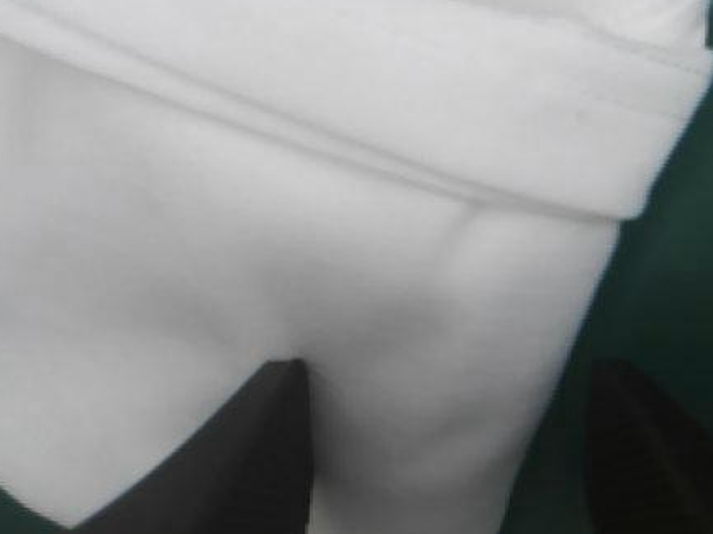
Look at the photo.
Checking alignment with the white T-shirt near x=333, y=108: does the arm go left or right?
Left.

